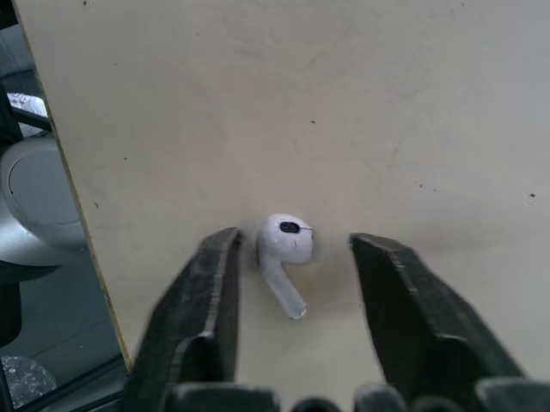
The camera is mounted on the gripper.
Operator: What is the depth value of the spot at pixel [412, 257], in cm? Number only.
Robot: 7.5
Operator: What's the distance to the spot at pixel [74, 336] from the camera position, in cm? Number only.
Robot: 73.1
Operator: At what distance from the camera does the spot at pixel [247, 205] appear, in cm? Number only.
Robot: 10.2
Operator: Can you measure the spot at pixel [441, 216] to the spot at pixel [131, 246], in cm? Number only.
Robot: 9.5
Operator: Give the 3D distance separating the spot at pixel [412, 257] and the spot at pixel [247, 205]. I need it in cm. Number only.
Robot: 4.9
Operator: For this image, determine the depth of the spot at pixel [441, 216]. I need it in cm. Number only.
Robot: 10.4
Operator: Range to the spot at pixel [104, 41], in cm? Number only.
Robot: 10.3
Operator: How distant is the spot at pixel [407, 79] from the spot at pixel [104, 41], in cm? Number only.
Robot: 9.6
